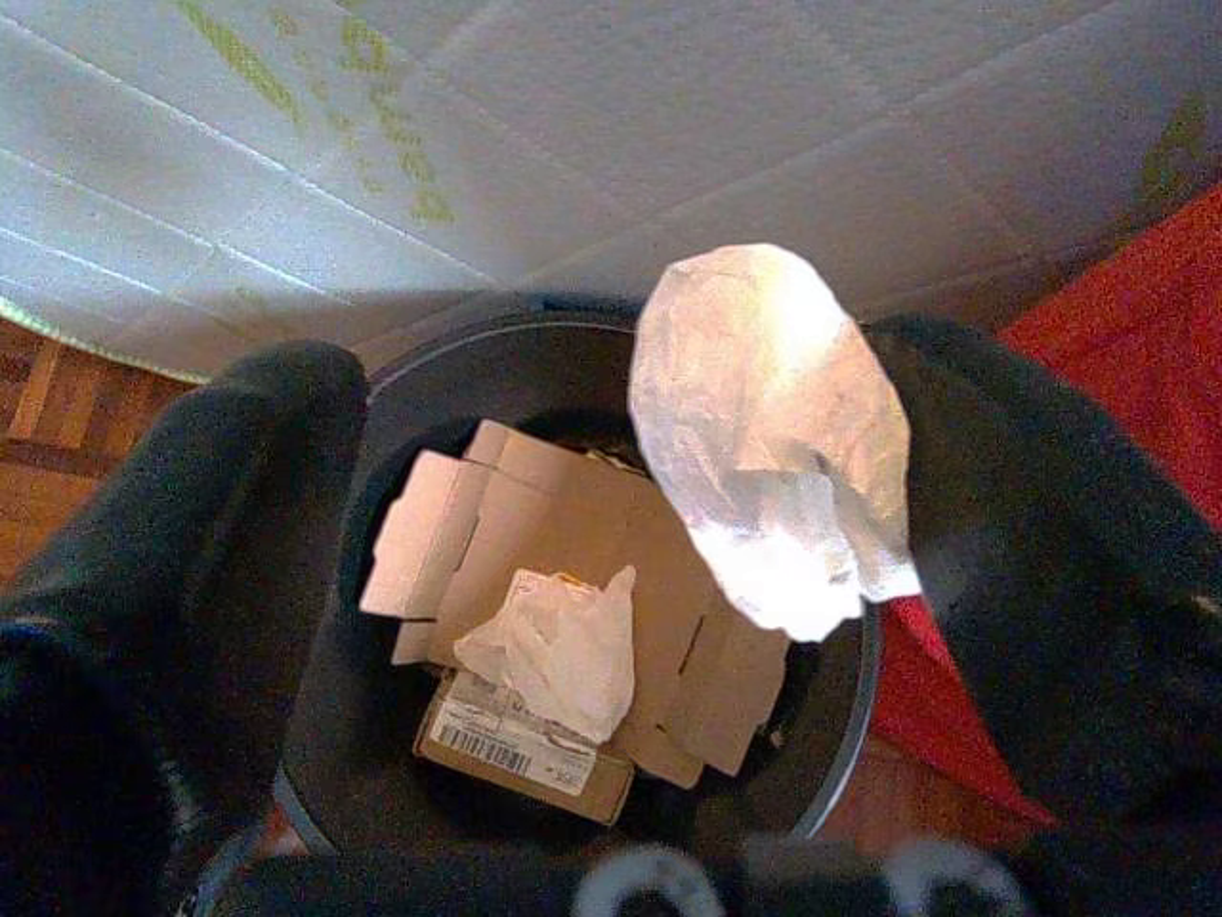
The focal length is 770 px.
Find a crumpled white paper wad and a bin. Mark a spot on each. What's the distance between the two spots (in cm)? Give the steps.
Crumpled white paper wad: at (766, 428), depth ≈ 8.7 cm
Bin: at (852, 713), depth ≈ 34.1 cm
Offset in the image plane ≈ 14.7 cm
Depth offset = 34.1 - 8.7 = 25.4 cm
Total distance = √(offset in the image plane² + depth offset²) = √(14.7² + 25.4²) = 29.3 cm
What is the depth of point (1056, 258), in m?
0.28
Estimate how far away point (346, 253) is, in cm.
35.1
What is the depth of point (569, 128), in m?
0.24
